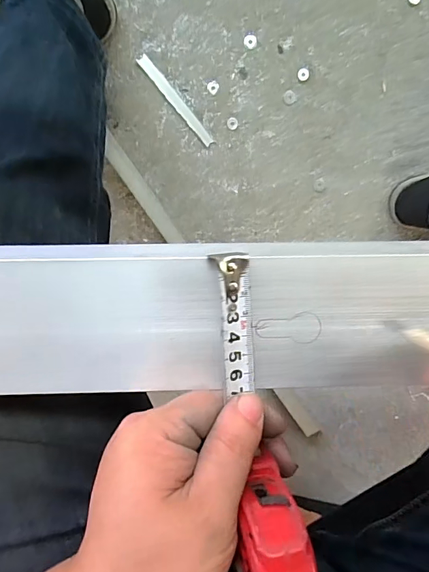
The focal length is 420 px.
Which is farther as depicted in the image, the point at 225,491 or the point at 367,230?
the point at 367,230

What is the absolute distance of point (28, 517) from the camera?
25.9cm

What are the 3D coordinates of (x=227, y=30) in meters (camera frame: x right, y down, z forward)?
(0.019, -0.364, 0.602)

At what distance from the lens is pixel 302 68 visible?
0.617m

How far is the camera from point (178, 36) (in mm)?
607

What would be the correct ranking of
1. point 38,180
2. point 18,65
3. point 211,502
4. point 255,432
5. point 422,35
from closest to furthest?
point 211,502, point 255,432, point 38,180, point 18,65, point 422,35

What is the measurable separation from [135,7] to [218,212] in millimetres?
311

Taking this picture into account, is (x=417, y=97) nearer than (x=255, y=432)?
No

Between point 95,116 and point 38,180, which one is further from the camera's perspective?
point 95,116

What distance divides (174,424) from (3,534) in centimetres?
15.5

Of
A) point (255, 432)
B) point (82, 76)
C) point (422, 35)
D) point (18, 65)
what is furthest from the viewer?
point (422, 35)

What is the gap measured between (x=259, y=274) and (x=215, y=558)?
12.4 cm

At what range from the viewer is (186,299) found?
209 millimetres

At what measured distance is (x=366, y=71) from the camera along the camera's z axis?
24.54 inches

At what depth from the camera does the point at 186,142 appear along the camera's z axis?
0.640m

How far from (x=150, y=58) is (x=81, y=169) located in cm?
29.8

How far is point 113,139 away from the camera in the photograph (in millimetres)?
625

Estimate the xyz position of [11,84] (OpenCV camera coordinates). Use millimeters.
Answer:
(-182, -181, 379)

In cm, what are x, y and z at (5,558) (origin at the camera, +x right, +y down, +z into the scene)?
(-12.6, 16.4, 25.5)

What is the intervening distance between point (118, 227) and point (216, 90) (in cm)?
25.5

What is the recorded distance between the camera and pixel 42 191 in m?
0.344

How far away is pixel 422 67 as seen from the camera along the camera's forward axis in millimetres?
624

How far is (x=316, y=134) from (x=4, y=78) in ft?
1.424
